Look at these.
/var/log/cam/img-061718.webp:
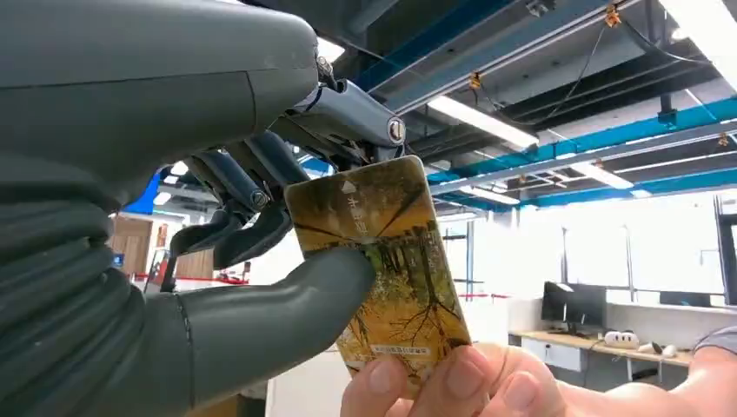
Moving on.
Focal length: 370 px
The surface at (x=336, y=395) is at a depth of 32.5cm.
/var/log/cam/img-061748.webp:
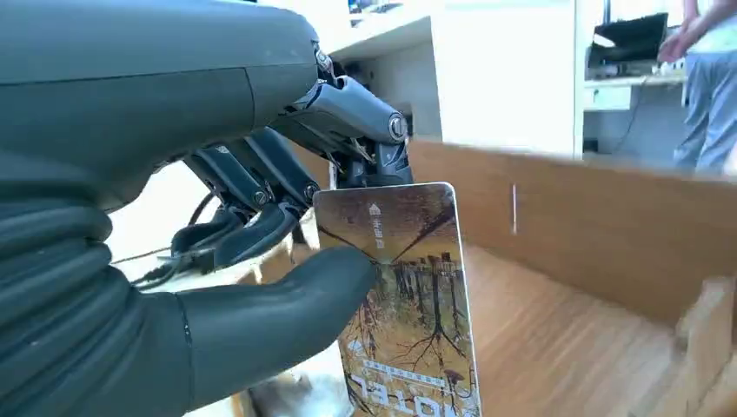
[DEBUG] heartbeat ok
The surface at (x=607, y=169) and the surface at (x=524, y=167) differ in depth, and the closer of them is the surface at (x=607, y=169).
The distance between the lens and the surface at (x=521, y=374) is 14.9cm.
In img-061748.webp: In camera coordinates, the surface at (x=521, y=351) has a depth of 15.6cm.
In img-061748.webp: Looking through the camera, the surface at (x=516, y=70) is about 35.8cm away.
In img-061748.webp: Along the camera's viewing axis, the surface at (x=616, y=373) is 13.3cm out.
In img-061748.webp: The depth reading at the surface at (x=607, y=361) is 13.7cm.
